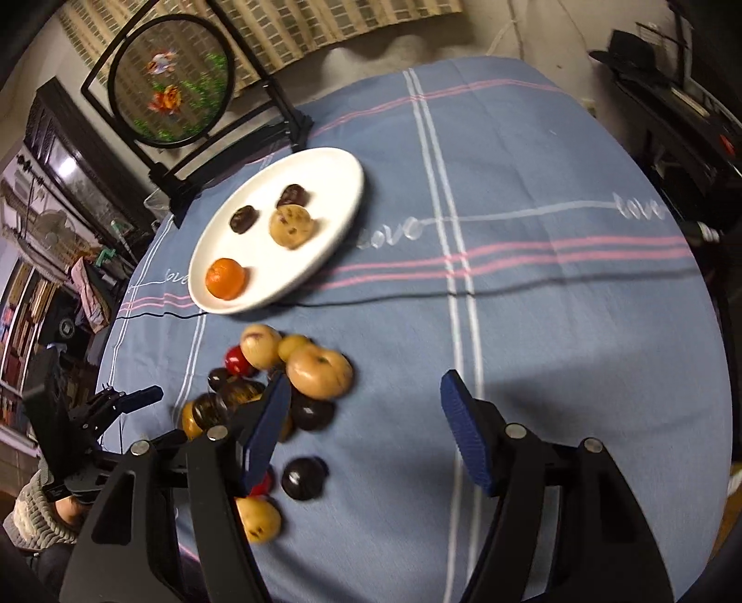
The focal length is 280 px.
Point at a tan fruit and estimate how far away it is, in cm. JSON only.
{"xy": [320, 373], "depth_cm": 18.8}
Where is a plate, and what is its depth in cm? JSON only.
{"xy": [330, 174], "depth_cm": 33.0}
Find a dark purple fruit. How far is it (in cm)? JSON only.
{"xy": [302, 480], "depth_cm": 16.2}
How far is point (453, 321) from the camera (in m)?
0.195
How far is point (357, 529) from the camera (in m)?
0.150
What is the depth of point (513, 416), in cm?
15.1
